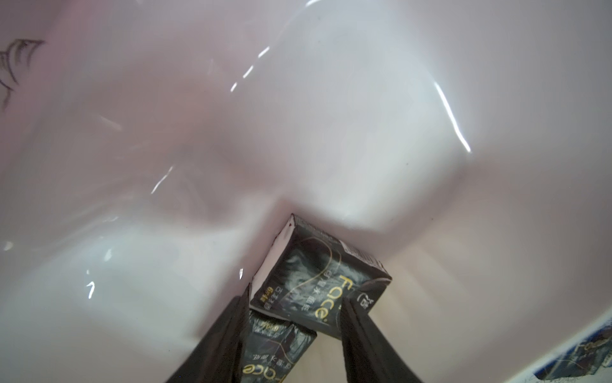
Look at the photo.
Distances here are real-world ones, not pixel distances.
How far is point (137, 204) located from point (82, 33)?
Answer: ~7.1 centimeters
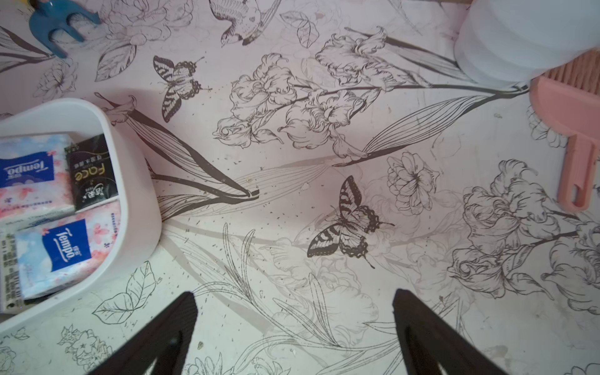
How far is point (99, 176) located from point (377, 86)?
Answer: ~30.6 centimeters
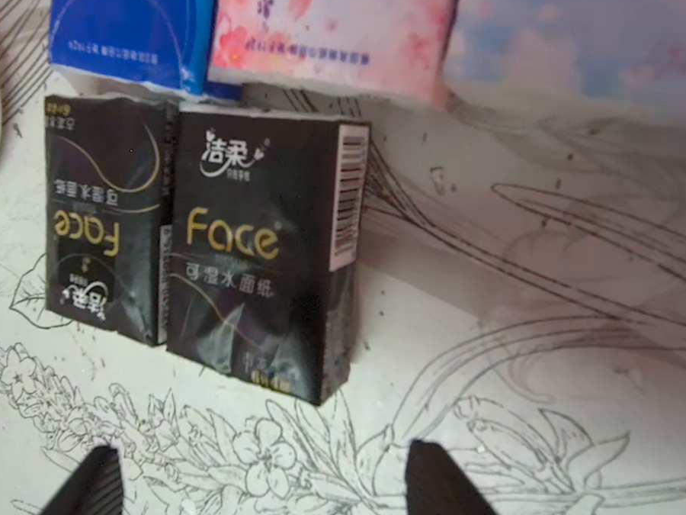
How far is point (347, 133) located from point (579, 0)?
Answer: ~4.8 centimeters
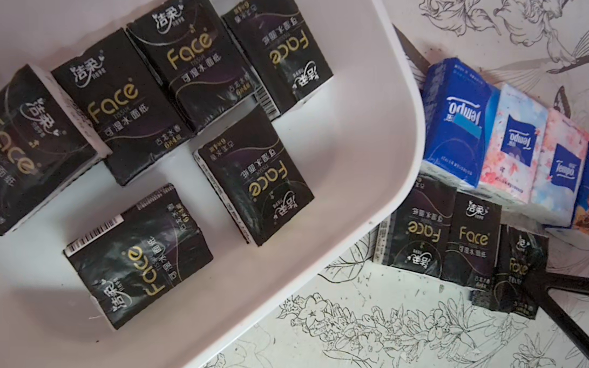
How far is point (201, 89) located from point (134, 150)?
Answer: ~4.7 centimeters
